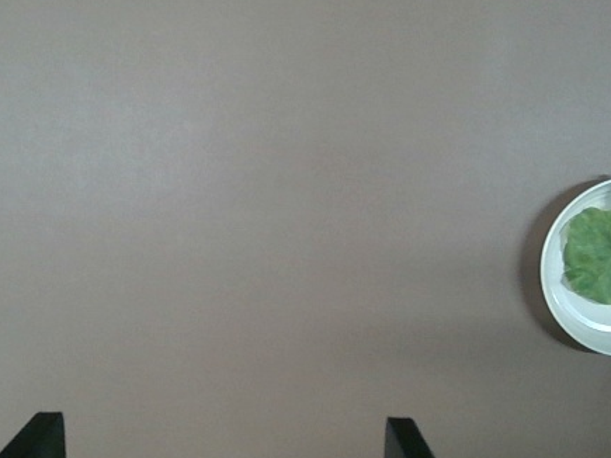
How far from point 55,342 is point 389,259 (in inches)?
15.83

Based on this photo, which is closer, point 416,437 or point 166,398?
point 416,437

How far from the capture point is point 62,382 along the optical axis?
2.033 ft

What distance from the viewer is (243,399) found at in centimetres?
63.1

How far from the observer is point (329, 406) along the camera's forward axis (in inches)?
25.05

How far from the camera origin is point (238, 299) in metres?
0.62

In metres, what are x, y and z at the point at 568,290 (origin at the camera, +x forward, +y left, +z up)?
(0.633, -0.293, -0.069)

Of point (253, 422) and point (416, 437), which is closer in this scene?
point (416, 437)

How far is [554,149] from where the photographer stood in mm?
631

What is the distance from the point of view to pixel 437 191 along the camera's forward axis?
628 millimetres

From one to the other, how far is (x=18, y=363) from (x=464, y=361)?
523 millimetres

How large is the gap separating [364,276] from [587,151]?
0.28 meters

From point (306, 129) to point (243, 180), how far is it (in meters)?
0.09

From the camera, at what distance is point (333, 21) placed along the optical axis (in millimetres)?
611

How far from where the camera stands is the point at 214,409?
0.63 m

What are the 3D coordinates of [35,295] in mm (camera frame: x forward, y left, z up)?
(612, 317, -78)

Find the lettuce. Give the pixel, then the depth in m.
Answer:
[610,250], 0.624 m
